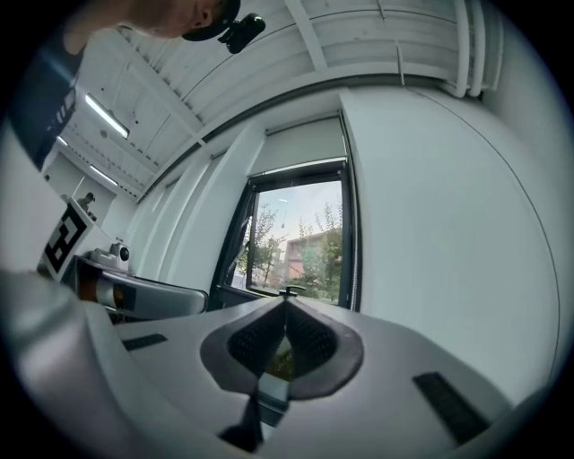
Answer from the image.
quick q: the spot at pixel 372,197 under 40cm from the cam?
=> yes
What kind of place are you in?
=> An indoor room with white walls
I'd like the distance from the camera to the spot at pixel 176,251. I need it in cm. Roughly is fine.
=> 58cm
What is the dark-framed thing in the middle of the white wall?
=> A window
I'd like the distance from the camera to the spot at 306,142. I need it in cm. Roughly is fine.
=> 91cm
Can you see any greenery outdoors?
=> Yes, there are leafy trees outside.
